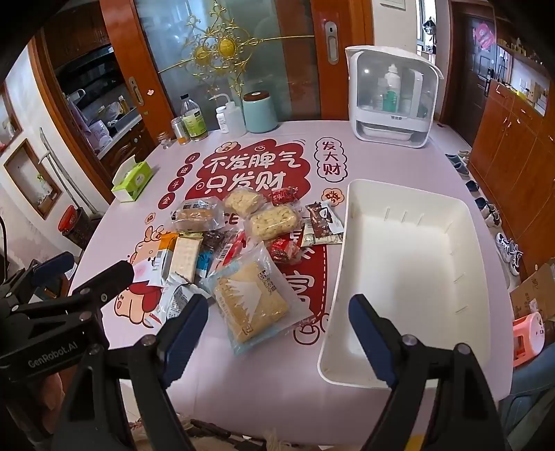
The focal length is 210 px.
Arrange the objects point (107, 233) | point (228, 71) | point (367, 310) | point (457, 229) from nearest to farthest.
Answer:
point (367, 310)
point (457, 229)
point (107, 233)
point (228, 71)

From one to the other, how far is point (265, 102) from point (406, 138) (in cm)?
45.8

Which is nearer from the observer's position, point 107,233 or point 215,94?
point 107,233

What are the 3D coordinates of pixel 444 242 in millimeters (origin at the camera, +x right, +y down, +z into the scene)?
(337, 8, 334)

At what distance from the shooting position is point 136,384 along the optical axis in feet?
0.159

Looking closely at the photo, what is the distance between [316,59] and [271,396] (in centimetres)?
88.3

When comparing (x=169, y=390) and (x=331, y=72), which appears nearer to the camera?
(x=169, y=390)

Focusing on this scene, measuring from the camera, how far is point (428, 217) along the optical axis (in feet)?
1.122

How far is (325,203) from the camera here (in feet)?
1.296

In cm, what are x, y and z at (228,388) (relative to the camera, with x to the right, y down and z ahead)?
(-7.6, 22.8, 25.8)

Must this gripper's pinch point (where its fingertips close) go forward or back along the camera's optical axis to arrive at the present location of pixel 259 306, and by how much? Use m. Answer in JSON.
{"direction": "forward", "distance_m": 0.172}

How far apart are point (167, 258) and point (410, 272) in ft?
1.535

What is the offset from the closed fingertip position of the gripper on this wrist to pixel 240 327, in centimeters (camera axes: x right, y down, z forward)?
(-5.5, 9.1, 15.4)

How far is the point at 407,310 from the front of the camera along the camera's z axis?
28.2cm

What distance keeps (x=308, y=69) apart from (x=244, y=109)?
0.271m

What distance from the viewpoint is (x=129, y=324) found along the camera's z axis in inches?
13.08

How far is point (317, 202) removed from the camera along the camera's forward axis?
17.45 inches

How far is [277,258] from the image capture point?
0.351 metres

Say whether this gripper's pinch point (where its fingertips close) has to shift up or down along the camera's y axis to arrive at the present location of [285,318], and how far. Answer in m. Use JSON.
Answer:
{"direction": "down", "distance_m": 0.082}

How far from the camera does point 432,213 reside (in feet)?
1.093

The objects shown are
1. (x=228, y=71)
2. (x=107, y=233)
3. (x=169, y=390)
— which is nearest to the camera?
(x=169, y=390)

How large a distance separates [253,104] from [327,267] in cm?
55.4

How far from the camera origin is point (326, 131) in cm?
62.1

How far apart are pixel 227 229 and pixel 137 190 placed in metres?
0.402

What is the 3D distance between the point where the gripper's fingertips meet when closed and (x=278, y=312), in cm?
18.2

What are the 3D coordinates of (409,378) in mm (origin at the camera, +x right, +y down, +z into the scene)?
(46, 49, 52)
